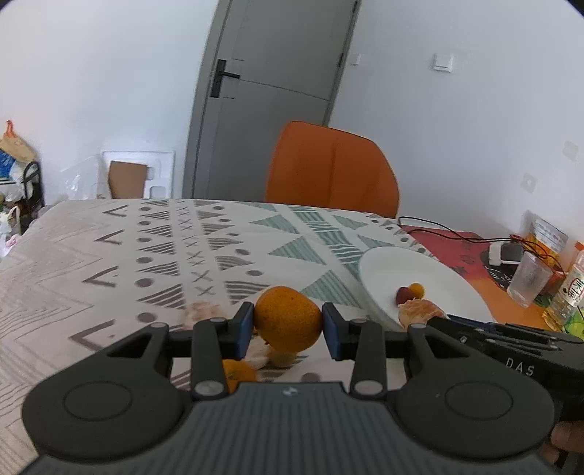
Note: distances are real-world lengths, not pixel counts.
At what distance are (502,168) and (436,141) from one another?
330 mm

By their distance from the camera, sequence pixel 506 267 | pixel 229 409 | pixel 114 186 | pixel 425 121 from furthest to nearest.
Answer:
pixel 114 186
pixel 425 121
pixel 506 267
pixel 229 409

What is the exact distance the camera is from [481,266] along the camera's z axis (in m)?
0.540

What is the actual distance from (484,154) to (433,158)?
24.8 cm

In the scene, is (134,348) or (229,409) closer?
(229,409)

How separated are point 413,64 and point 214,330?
4.651ft

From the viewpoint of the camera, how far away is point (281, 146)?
695 mm

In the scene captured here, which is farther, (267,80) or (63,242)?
(267,80)

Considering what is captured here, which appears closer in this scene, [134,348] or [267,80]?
[134,348]

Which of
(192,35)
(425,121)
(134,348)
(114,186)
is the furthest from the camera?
(114,186)

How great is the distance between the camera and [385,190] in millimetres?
847

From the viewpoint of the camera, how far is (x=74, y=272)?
229 millimetres

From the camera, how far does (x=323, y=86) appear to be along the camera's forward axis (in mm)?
1543

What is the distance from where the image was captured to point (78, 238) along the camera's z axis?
0.921ft

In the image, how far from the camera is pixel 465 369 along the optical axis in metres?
0.058

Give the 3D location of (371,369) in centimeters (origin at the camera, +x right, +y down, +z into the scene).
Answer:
(2.3, 3.5, 6.8)

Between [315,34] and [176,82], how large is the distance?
2.959 ft

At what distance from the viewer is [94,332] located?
180 mm

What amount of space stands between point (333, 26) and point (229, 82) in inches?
31.14

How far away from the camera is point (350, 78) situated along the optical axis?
1.444m

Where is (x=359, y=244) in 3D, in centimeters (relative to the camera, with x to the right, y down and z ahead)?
(11.8, 0.1, 44.9)

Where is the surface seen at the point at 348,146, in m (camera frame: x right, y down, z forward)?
(0.191, -0.320, 0.834)

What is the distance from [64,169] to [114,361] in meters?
1.793
